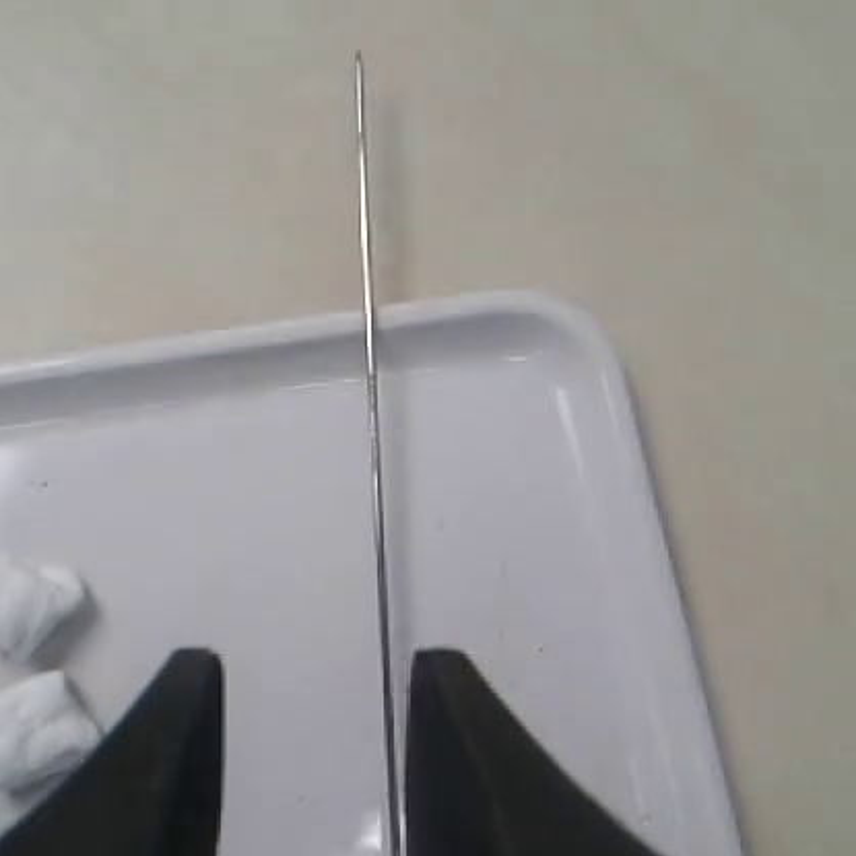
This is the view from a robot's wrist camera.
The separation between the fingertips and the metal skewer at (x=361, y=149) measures 21.6 cm.
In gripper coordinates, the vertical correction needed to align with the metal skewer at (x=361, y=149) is 5.1 cm up.
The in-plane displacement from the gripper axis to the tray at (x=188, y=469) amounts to 3.5 cm left and 3.0 cm down.
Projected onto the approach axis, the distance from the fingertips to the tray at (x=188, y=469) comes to 15.9 cm.
